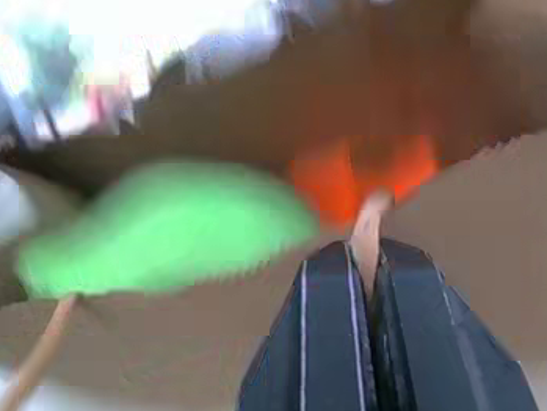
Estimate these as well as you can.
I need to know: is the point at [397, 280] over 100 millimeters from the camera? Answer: no
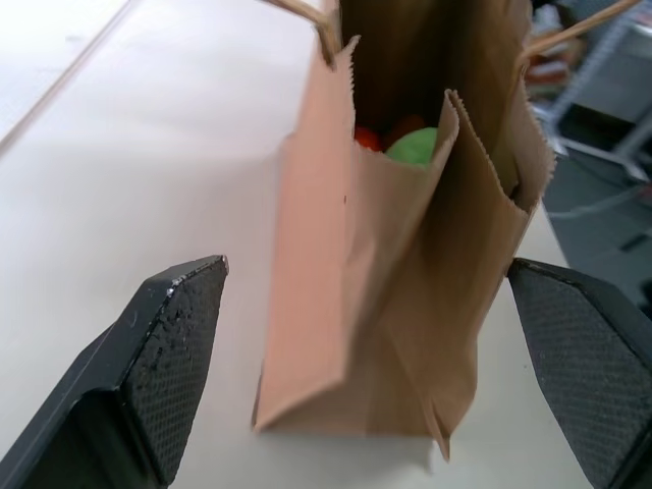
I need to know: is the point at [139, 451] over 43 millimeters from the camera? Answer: yes
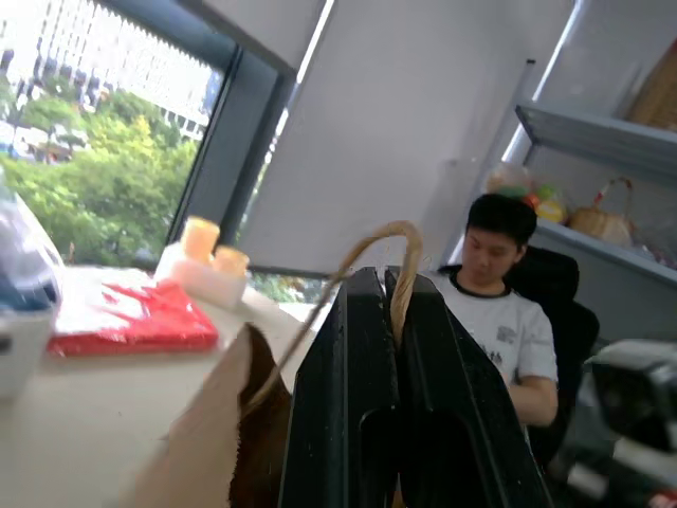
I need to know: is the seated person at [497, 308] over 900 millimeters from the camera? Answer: yes
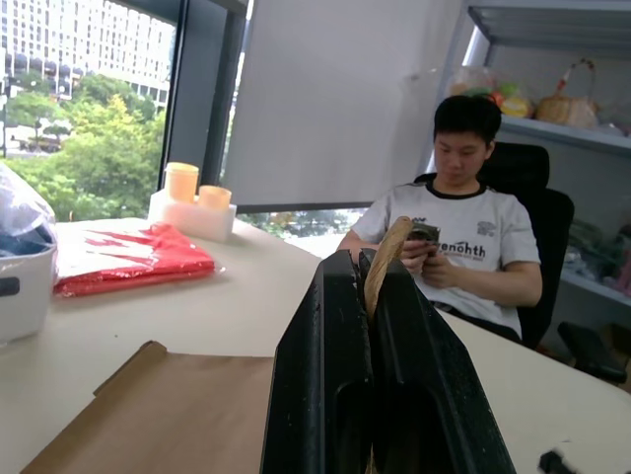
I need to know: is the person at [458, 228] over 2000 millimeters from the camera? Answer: no
